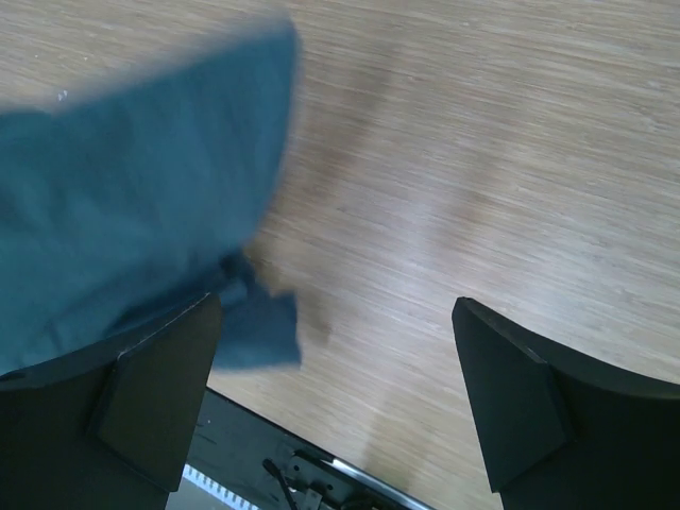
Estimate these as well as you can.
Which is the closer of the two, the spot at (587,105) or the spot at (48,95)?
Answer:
The spot at (587,105)
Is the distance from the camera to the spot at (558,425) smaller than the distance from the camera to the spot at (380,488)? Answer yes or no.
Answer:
Yes
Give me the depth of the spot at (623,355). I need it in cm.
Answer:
Around 32.4 centimetres
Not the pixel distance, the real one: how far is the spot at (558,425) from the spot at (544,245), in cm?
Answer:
Around 28.6 centimetres
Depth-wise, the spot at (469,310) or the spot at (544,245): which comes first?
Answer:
The spot at (469,310)
